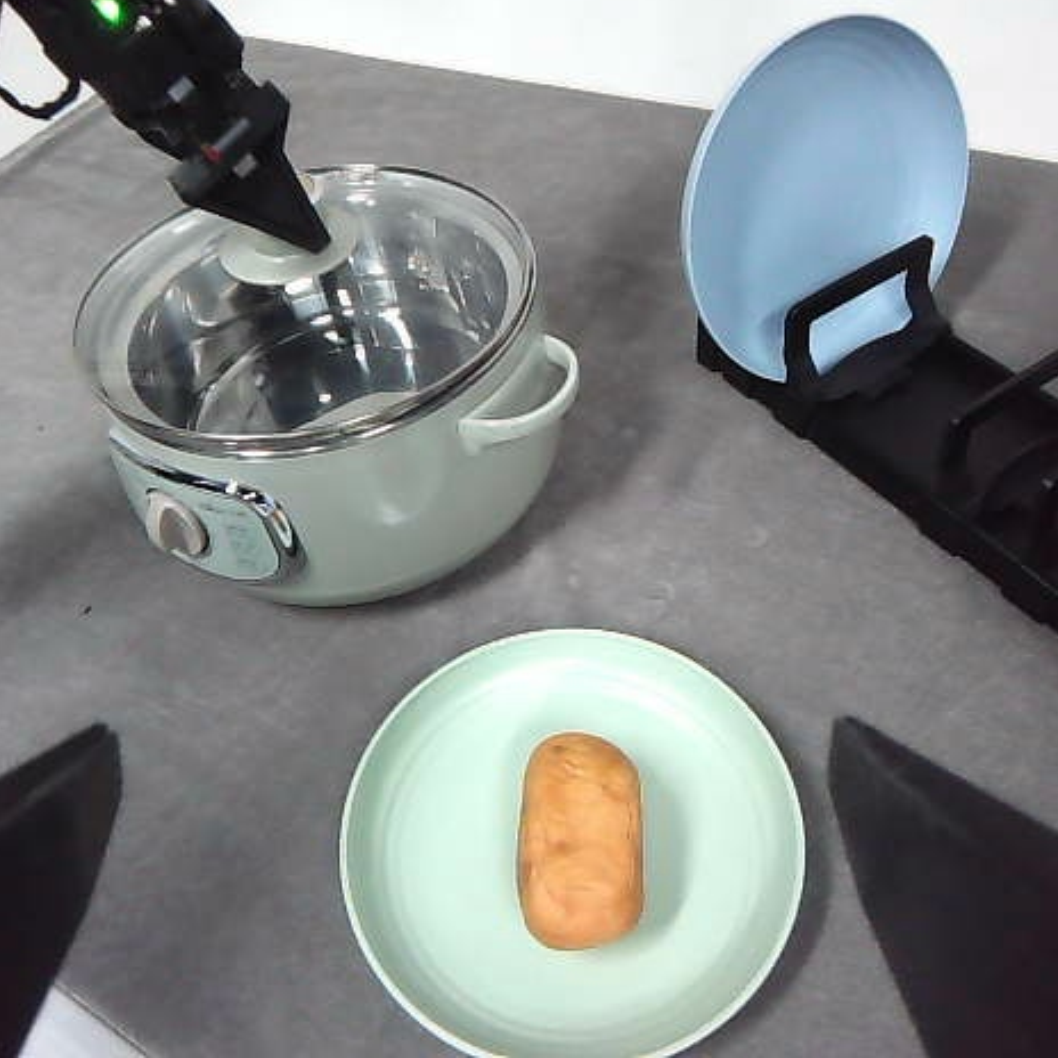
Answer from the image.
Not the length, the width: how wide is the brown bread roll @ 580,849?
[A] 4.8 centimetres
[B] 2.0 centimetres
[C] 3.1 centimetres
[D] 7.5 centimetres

A

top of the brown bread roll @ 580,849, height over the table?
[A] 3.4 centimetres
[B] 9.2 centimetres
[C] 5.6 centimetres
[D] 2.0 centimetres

C

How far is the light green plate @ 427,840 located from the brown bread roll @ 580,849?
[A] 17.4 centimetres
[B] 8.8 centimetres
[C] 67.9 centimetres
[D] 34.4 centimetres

B

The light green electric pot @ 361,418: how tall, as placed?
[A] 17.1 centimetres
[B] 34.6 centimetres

A

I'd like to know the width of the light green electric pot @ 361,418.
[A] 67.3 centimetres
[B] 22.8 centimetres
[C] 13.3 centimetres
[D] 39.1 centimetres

B

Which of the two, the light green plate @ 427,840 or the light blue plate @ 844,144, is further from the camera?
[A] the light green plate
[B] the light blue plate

B

